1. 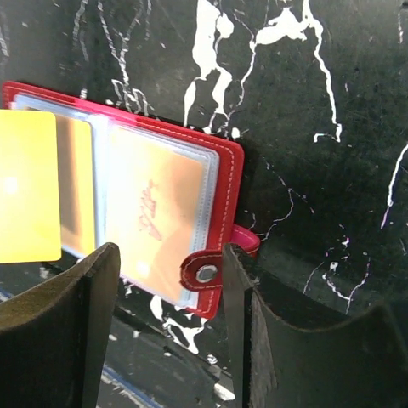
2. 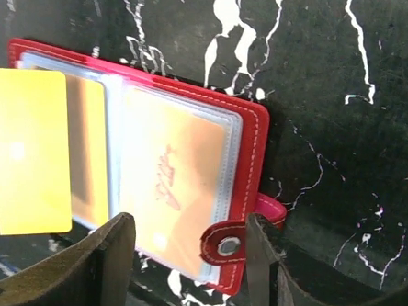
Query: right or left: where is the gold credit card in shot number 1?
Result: left
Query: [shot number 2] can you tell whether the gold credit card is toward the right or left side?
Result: left
